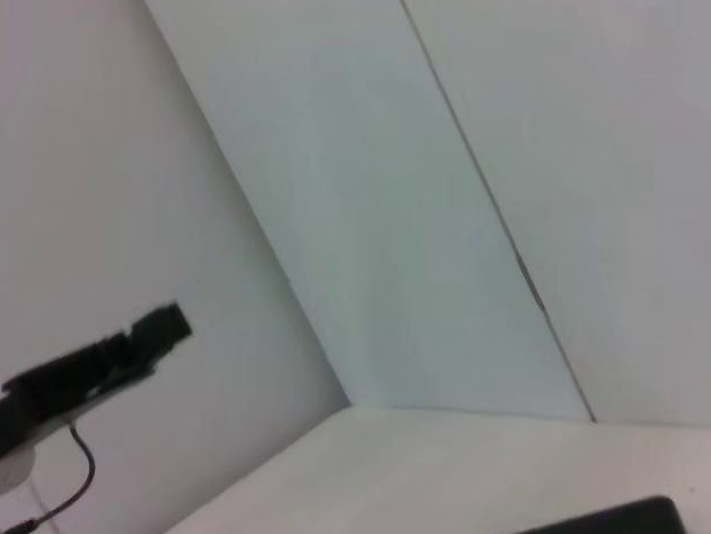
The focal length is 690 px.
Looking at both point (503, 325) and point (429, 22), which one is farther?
point (503, 325)

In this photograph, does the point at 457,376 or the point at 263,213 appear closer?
the point at 457,376

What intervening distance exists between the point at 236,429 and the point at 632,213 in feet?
1.92

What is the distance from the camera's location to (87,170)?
826 mm

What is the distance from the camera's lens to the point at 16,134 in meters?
0.79

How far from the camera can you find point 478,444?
67.2cm

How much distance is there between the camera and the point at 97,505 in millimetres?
806

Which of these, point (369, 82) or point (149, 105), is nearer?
point (369, 82)

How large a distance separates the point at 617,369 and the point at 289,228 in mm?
437

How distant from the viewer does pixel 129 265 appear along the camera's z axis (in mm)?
842

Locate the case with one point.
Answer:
(610, 525)

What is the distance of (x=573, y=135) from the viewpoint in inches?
19.21

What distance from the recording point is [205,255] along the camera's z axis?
2.911 feet

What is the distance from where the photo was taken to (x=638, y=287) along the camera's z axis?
0.51m

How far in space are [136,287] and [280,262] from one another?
0.18 m

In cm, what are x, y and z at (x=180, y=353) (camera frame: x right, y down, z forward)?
(-21.8, 10.8, 86.3)

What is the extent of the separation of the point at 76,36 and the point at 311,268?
390 millimetres

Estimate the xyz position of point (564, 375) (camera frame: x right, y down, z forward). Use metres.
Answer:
(0.183, 0.095, 0.609)
